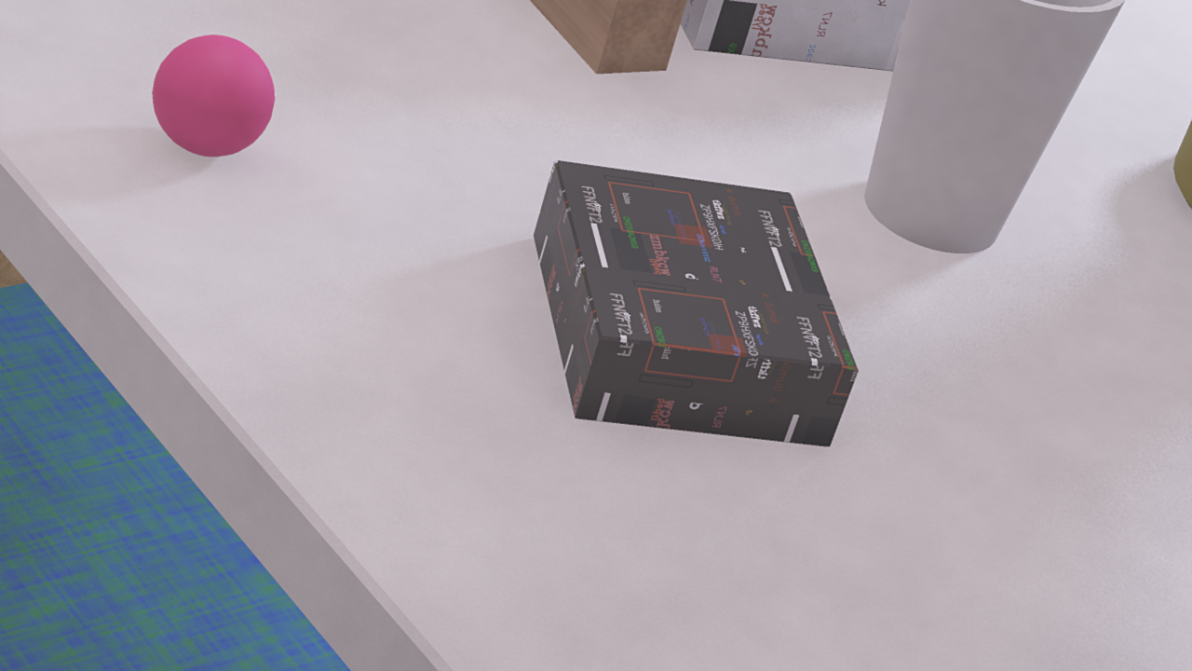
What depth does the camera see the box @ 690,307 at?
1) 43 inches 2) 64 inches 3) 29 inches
3

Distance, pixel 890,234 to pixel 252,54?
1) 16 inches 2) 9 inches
2

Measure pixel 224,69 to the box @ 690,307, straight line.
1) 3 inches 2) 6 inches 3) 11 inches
2

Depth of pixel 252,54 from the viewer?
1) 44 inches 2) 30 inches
2

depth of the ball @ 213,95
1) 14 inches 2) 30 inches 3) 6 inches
2

